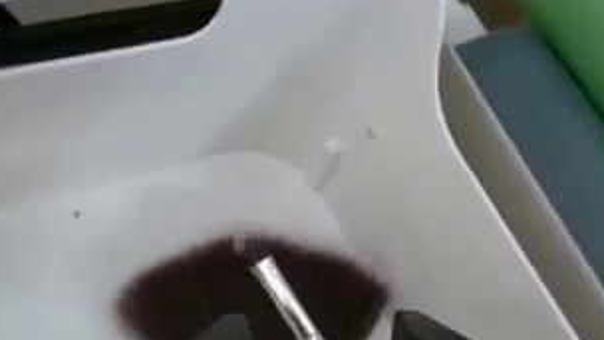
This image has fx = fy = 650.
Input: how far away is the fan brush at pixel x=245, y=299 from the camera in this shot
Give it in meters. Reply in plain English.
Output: The fan brush at pixel x=245, y=299 lies at roughly 0.166 meters from the camera.
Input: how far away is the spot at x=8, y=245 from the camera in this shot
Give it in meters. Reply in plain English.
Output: The spot at x=8, y=245 lies at roughly 0.159 meters from the camera.
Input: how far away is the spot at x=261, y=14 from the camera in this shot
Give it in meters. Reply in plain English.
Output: The spot at x=261, y=14 lies at roughly 0.160 meters from the camera.
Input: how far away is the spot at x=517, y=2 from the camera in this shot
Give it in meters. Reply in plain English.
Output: The spot at x=517, y=2 lies at roughly 0.199 meters from the camera.
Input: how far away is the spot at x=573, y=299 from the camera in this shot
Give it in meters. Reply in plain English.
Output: The spot at x=573, y=299 lies at roughly 0.141 meters from the camera.
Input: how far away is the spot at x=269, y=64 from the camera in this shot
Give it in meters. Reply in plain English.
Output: The spot at x=269, y=64 lies at roughly 0.171 meters from the camera.
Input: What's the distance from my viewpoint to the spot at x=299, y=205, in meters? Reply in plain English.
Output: The camera depth at the spot at x=299, y=205 is 0.185 meters.
